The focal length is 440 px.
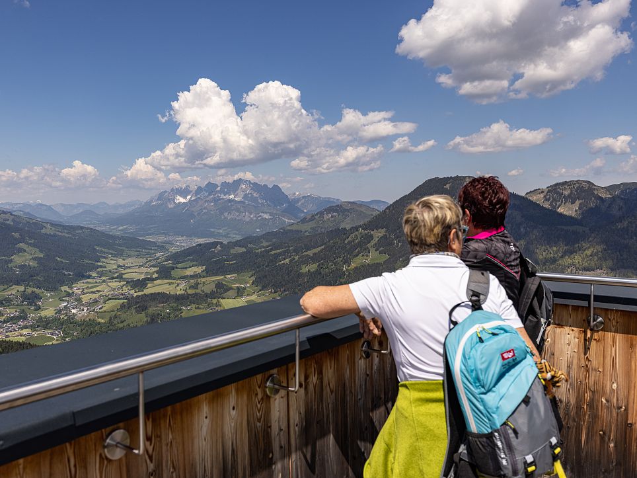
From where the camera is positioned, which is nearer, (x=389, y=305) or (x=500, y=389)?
(x=500, y=389)

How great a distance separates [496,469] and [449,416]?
0.67 ft

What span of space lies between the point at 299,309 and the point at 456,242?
124 centimetres

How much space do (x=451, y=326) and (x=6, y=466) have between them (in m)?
1.46

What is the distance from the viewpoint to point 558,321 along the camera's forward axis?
10.9 feet

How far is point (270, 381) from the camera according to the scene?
211 cm

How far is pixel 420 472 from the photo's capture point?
168 cm

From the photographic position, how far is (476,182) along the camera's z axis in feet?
7.64

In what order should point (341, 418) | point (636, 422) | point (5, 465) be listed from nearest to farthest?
point (5, 465) < point (341, 418) < point (636, 422)

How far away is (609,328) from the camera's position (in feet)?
10.3

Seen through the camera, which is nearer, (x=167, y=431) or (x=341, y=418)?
(x=167, y=431)

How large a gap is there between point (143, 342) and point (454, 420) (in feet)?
4.58

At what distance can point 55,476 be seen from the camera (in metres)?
1.40

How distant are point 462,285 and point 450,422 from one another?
1.58 ft

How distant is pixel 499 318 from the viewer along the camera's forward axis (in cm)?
151

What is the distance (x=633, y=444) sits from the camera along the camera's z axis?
3107 millimetres

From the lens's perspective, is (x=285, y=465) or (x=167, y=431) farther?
(x=285, y=465)

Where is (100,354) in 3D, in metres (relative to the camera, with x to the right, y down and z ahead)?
(-0.92, 0.49, 1.86)

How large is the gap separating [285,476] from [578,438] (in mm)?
2406

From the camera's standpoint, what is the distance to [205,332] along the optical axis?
222 centimetres

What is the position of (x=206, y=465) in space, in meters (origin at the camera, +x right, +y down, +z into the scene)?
(-0.47, 0.96, 1.86)

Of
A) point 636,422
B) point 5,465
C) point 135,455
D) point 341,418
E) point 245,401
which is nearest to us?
point 5,465

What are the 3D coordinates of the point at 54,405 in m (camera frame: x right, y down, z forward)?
(-0.81, 0.51, 1.34)
